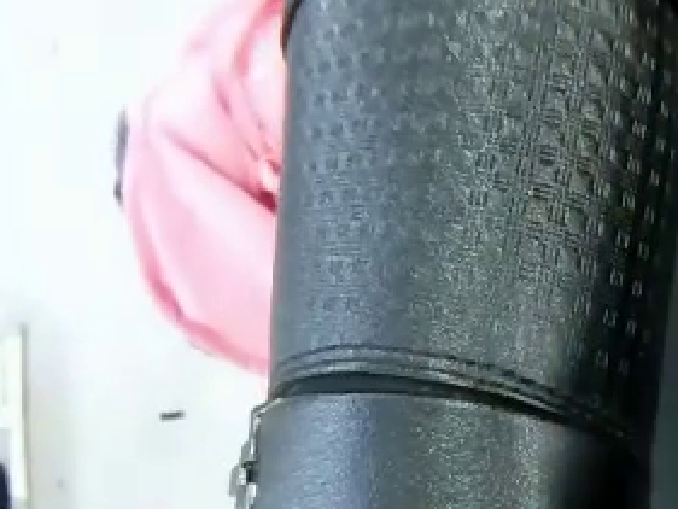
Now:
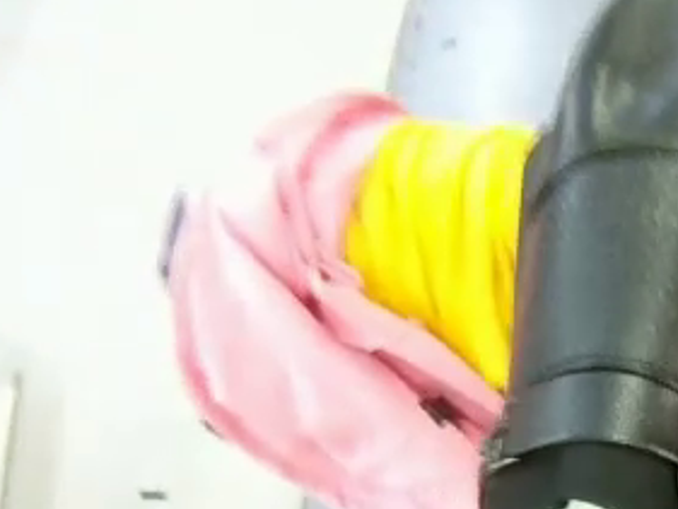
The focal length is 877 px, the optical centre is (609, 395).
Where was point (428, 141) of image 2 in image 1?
hidden
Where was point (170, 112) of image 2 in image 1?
[131, 33]
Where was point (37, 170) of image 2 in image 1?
[9, 118]
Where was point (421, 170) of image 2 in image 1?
hidden
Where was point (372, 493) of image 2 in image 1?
hidden
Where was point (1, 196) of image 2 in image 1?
out of view
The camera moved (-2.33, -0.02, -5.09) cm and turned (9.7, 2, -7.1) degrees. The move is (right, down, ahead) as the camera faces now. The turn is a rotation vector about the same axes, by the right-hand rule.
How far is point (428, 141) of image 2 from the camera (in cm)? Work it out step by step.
Match in image 1: hidden, so can't triangulate
Depth ≈ 67.1 cm
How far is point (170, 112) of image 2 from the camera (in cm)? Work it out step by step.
Match in image 1: (131, 33)
Lens distortion: too large to triangulate
Depth ≈ 193.4 cm
